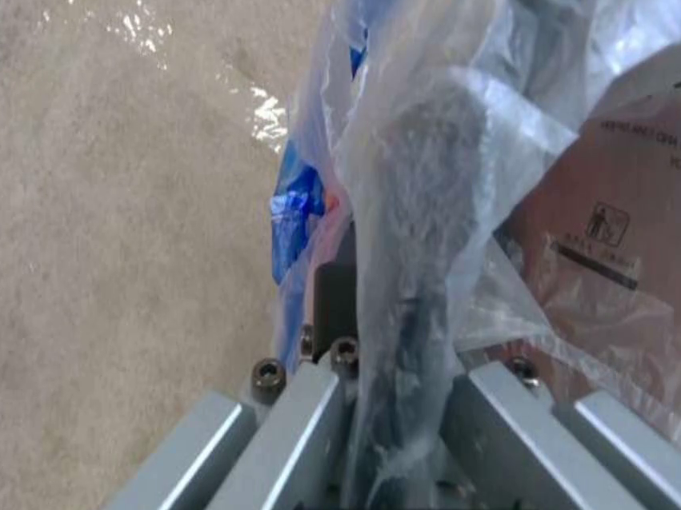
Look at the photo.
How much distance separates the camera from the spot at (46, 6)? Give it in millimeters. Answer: Somewhere near 445 mm.
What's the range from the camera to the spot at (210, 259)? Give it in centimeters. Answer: Somewhere near 45.0 cm.
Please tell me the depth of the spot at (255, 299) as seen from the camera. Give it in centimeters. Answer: Roughly 45.4 cm from the viewpoint.
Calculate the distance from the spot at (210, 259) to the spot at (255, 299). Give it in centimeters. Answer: It comes to 6.3 cm.
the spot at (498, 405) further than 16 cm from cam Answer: no
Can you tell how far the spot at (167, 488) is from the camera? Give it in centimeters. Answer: I'd estimate 6.4 cm.
